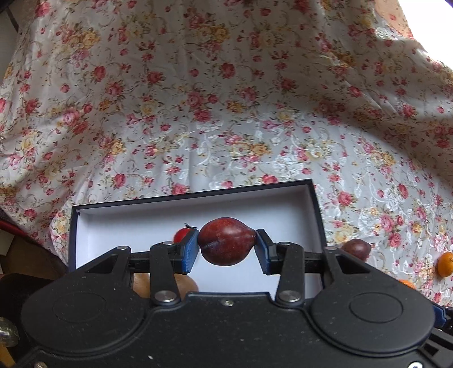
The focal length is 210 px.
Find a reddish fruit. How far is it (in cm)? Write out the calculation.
Position in the image: (225, 240)
Edge pixels: (211, 263), (238, 220)
Apparent span = √((238 − 211)² + (263 − 220)²) = 51 px
Physical span ≈ 3.4 cm
Depth = focal length × physical span ÷ apparent span = 210 × 3.4 ÷ 51 = 14.0 cm
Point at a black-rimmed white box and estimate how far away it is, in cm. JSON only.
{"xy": [285, 209], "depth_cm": 26.0}
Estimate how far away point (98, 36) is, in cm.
19.2
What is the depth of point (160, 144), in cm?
32.7
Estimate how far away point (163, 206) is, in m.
0.256
